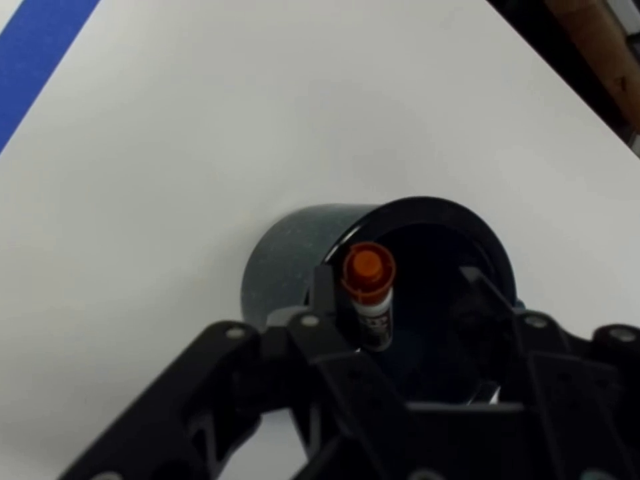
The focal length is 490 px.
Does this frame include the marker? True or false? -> true
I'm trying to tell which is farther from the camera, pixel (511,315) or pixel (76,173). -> pixel (76,173)
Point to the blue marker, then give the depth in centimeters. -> no blue marker in view
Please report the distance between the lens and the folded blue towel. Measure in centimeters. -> not in view
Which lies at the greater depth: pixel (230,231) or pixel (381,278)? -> pixel (230,231)
